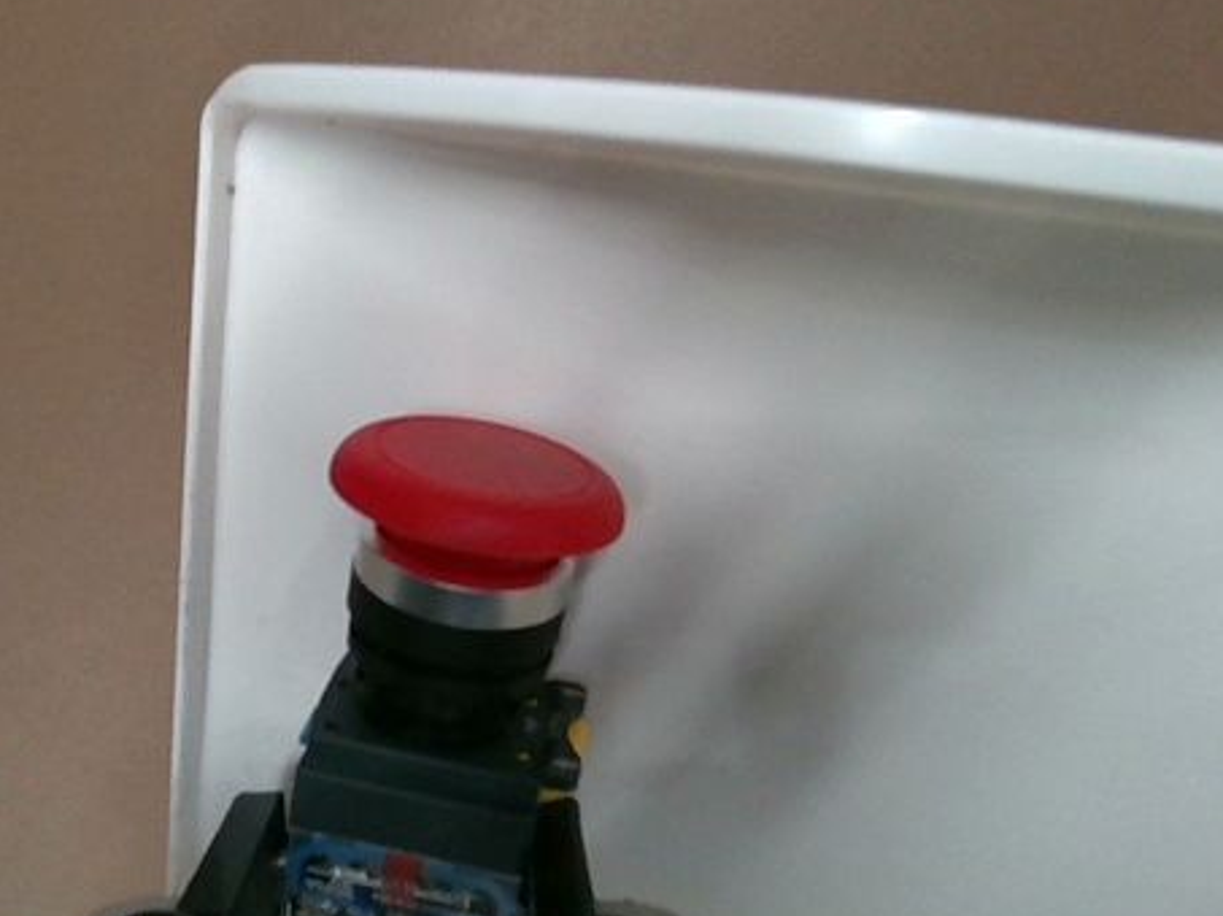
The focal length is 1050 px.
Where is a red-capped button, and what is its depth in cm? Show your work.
Location: (476, 503)
Edges: (331, 475), (617, 532)
Apparent size = √((617 - 331)² + (532 - 475)²) = 292 px
Real size ≈ 3.8 cm
Depth = focal length · real size / apparent size = 1050 · 3.8 / 292 = 13.7 cm
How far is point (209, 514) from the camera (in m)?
0.163
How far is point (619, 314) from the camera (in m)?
0.146
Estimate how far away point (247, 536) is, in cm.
16.6
